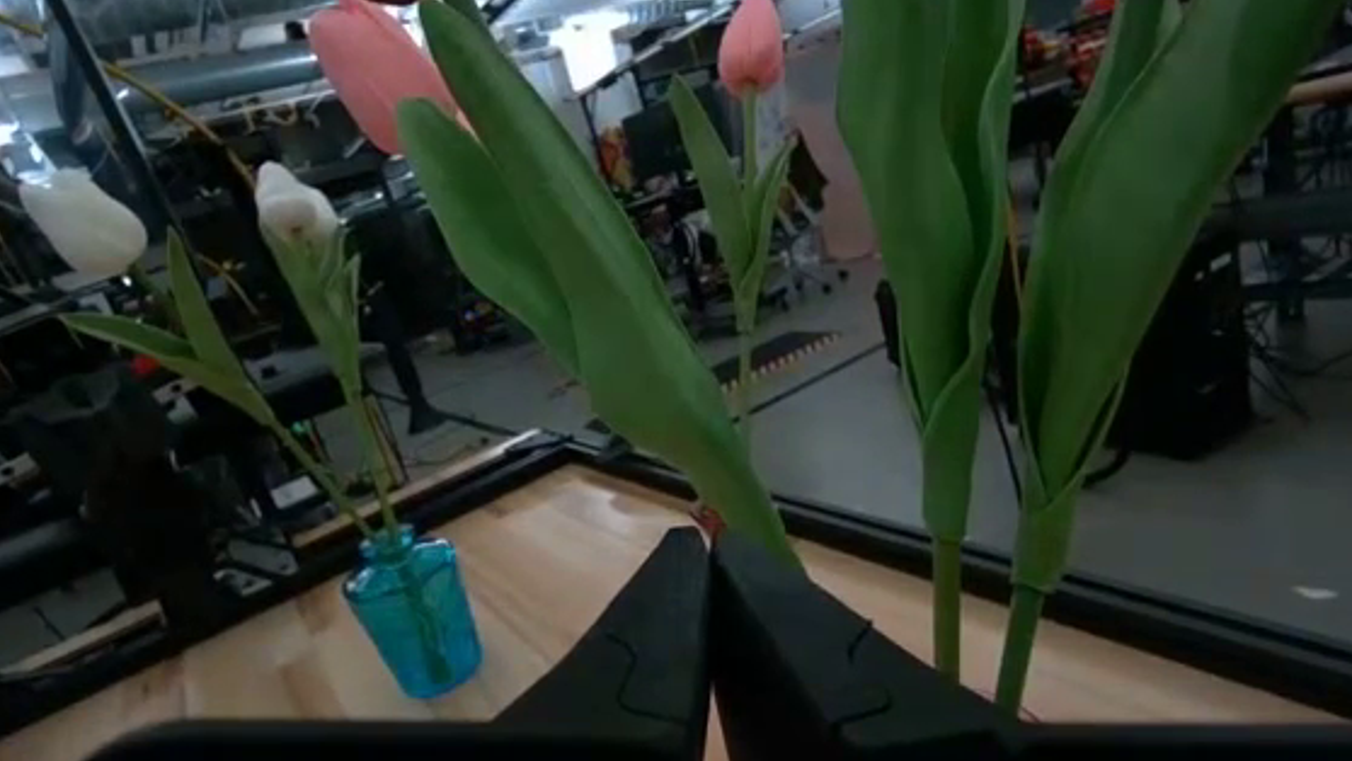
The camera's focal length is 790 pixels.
Comparing the blue vase near [405, 594] with the white tulip near [93, 231], the longer one in reality is the blue vase.
In the camera's frame, moving the blue vase near [405, 594] to where the white tulip near [93, 231] is takes 9.9cm left, 18.5cm up and 12.9cm back.
